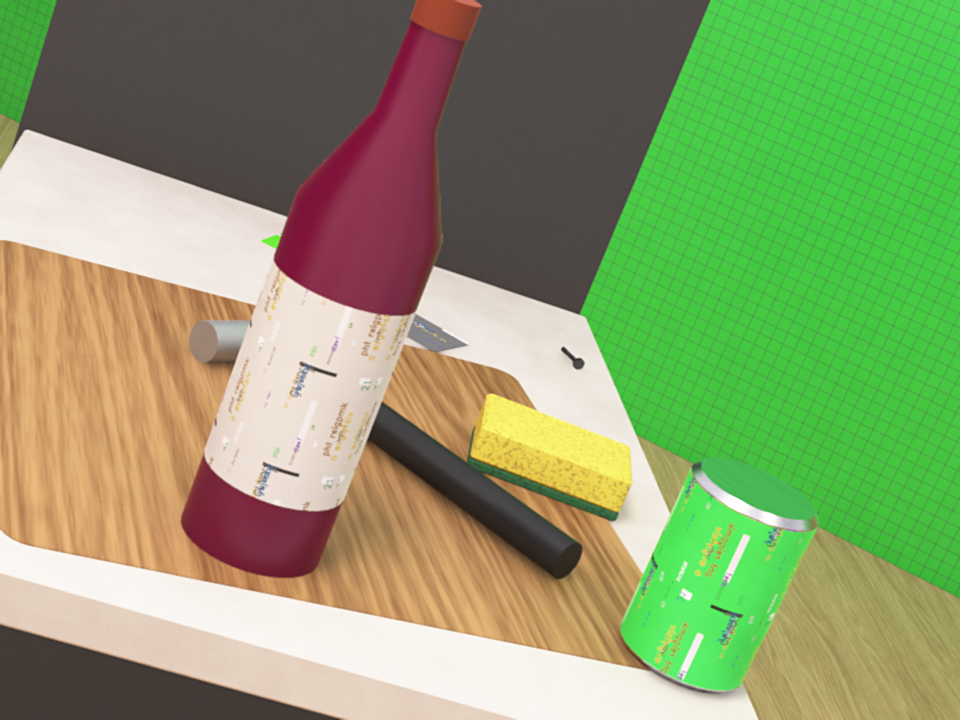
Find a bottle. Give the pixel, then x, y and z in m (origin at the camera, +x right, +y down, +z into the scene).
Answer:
(331, 320), at (-0.071, -0.019, 0.863)

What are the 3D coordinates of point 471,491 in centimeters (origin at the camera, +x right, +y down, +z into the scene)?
(-0.5, 7.8, 106.2)

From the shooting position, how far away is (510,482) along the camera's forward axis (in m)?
1.15

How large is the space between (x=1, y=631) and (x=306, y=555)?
88.2 centimetres

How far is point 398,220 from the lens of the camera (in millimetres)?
854

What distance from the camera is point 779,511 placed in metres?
0.94

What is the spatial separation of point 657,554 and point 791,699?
5.607 feet

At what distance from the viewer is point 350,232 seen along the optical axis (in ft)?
2.79

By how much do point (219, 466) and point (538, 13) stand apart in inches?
29.60

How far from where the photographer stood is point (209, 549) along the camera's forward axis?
2.977 ft

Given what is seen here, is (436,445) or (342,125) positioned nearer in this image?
(436,445)

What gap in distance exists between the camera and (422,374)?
50.24 inches

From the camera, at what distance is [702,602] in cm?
95.0

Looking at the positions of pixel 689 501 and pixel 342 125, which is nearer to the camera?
pixel 689 501

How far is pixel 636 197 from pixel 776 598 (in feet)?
7.99

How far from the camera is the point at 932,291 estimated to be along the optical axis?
3186 mm

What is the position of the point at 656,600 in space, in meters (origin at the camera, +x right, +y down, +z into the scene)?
(0.095, 0.129, 0.966)

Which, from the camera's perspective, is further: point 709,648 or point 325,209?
point 709,648

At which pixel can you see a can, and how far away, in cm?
(718, 575), 94.4 cm
